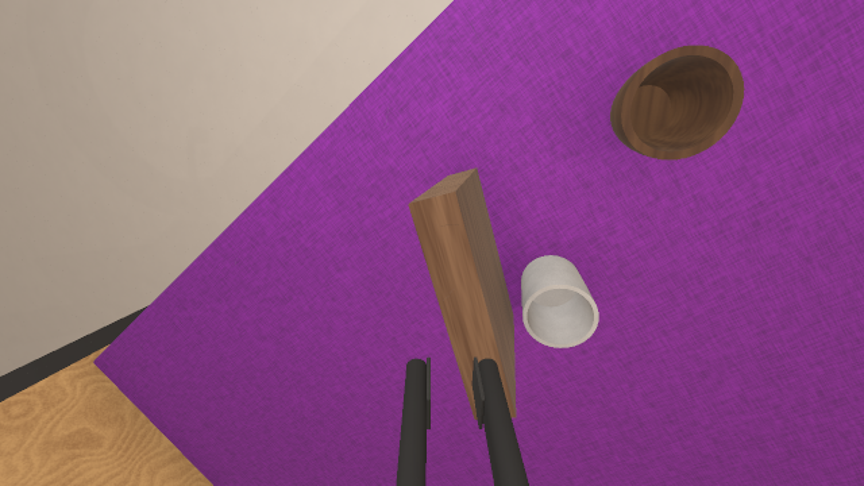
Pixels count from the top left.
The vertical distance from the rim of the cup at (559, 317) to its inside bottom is 53 mm.
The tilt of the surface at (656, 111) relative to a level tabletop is 0 deg.
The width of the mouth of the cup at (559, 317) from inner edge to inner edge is 43 mm.
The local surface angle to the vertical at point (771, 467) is 90 deg.
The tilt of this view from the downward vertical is 22 deg.
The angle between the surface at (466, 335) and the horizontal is 0 deg.
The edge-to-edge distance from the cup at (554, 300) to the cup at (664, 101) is 89 mm.
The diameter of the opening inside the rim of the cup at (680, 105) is 48 mm.
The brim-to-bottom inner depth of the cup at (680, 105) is 53 mm.
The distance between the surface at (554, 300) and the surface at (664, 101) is 164 mm.
